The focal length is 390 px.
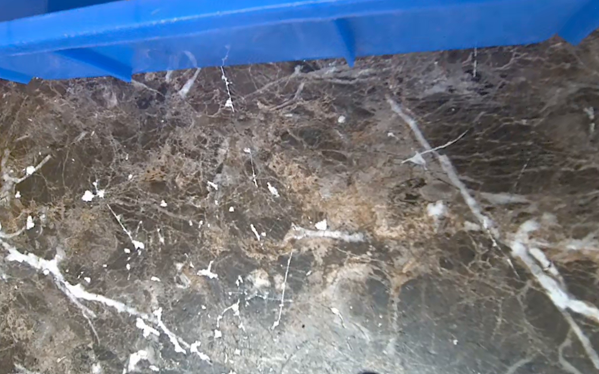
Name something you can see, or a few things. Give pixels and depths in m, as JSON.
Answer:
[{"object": "table", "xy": [309, 221], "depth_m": 0.230}, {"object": "bin", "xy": [248, 25], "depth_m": 0.144}]

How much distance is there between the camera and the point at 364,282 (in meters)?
0.22

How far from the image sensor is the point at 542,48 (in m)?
0.20

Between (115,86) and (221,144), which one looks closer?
(221,144)

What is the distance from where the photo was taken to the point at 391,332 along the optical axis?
21.7cm

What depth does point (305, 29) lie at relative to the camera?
17.2 cm

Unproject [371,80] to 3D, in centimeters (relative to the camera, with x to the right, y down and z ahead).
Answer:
(3.9, -5.6, 22.1)

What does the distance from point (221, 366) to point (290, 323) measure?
5.5 centimetres

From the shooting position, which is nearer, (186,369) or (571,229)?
(571,229)

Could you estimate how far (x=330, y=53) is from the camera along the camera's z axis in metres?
0.21

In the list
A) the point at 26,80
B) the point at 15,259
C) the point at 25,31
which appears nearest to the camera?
the point at 25,31

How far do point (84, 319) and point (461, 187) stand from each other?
0.878 feet

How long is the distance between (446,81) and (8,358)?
37.3 cm

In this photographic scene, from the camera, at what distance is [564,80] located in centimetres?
19.7

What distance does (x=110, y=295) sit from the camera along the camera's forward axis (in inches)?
10.59

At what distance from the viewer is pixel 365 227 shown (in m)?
0.22

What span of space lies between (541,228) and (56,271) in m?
0.32

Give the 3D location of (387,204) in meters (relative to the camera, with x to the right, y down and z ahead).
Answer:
(0.047, 0.009, 0.218)
